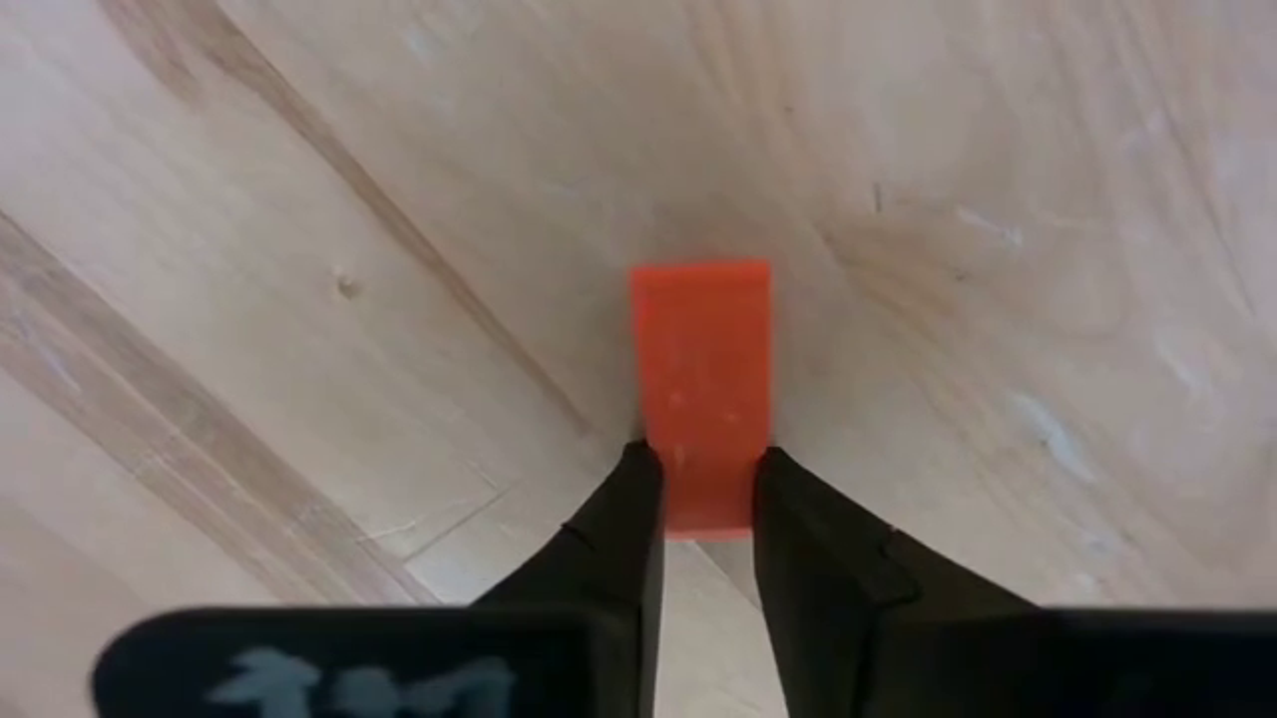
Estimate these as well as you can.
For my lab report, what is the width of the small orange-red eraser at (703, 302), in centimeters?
1.8 cm.

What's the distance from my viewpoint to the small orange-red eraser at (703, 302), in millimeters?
85 mm.

